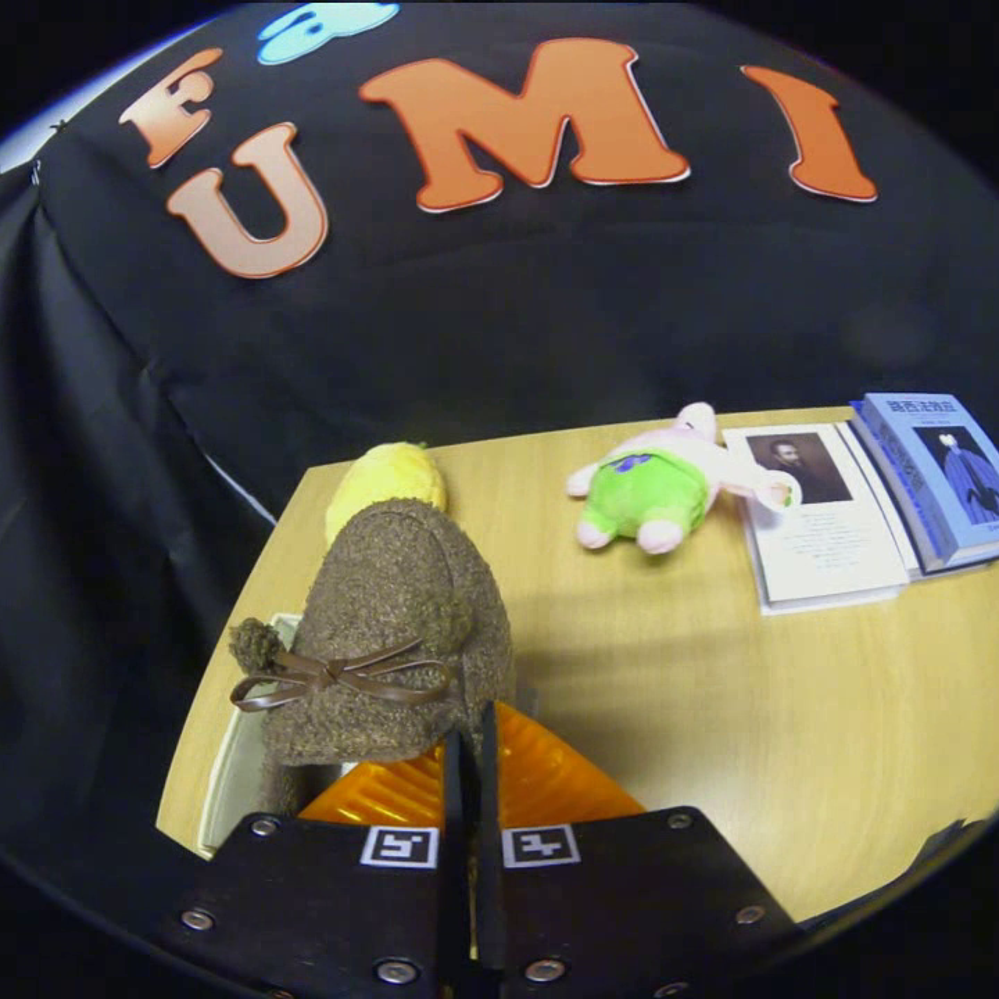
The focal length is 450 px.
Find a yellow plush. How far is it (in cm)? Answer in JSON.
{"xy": [389, 479], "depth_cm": 50.7}
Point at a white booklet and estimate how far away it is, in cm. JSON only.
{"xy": [822, 536], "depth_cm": 34.5}
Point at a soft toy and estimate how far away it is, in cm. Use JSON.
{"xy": [662, 494], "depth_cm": 37.1}
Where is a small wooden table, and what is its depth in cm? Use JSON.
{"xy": [822, 720], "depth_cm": 25.1}
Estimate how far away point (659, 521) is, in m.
0.362
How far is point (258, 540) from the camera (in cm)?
100.9
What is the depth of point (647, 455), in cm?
38.9
